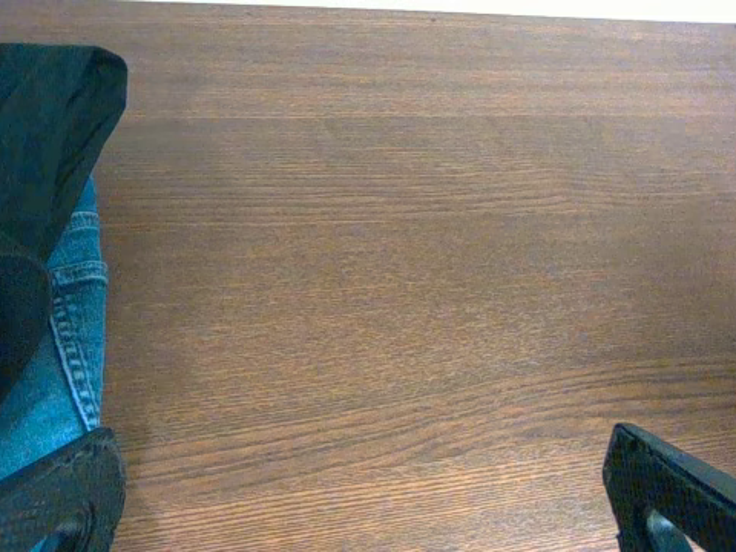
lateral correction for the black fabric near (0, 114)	left
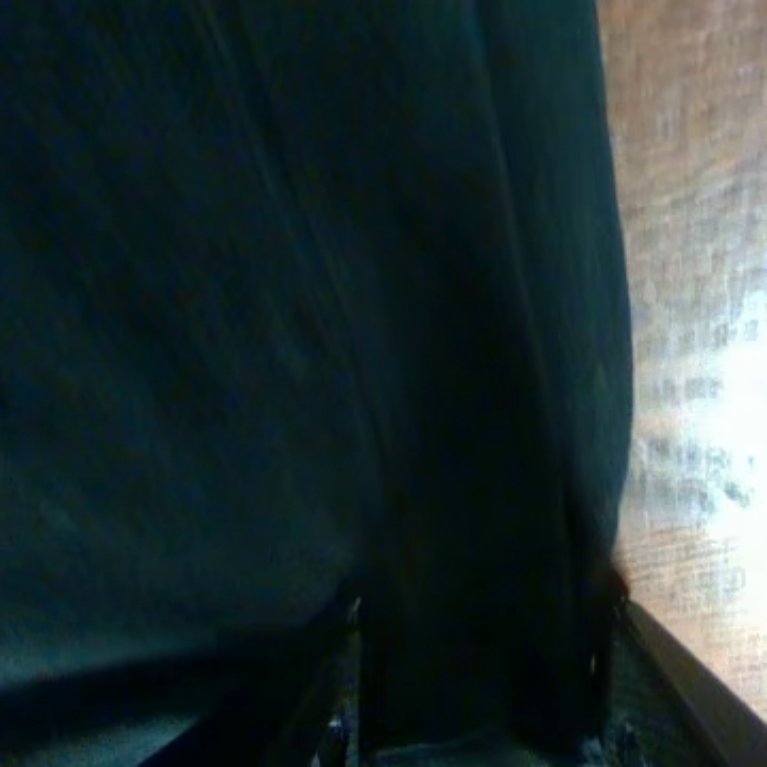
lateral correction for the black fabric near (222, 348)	left
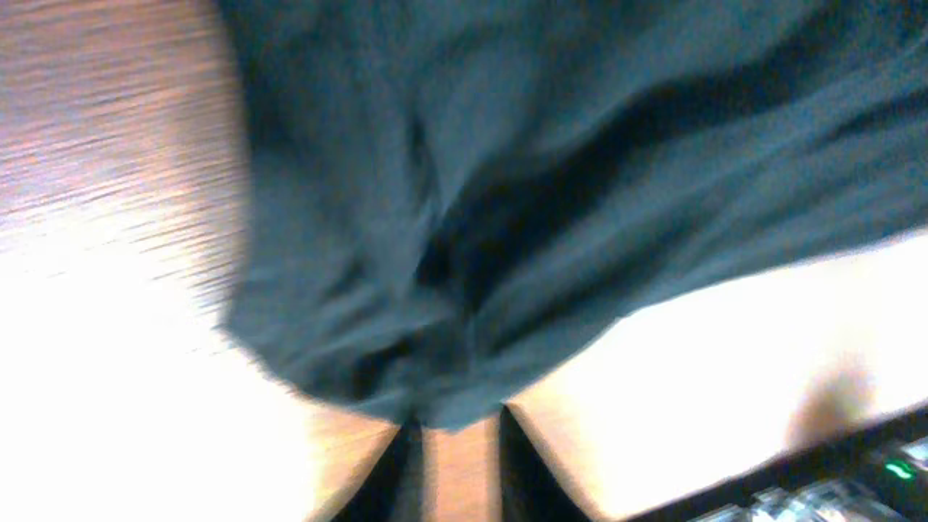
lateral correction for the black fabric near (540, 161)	right
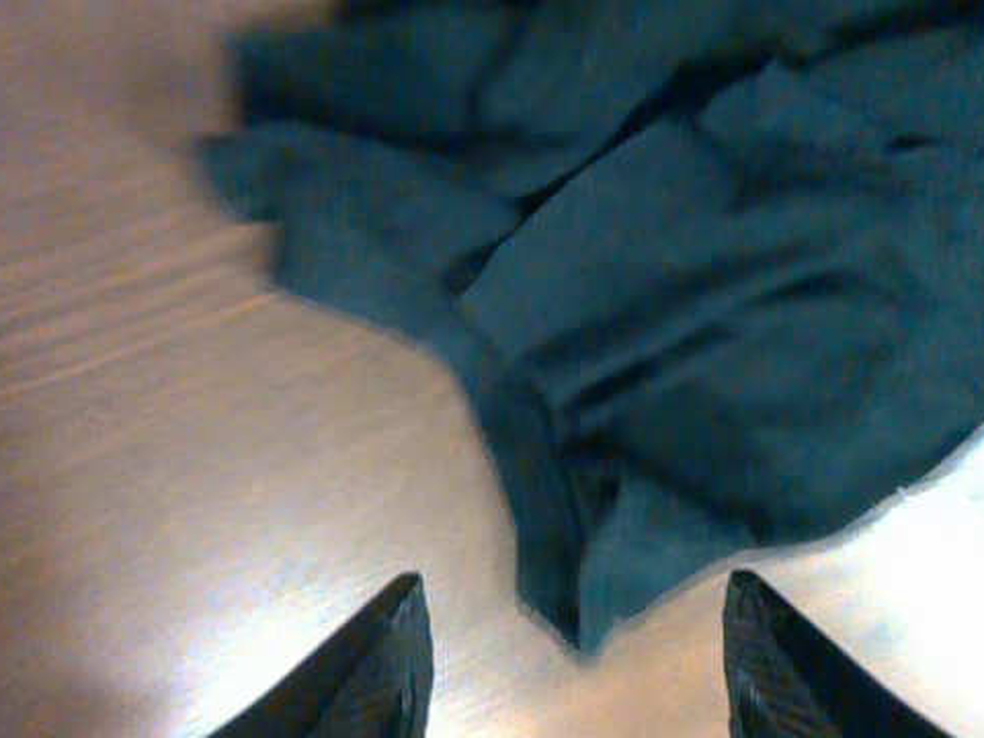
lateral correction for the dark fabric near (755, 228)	right
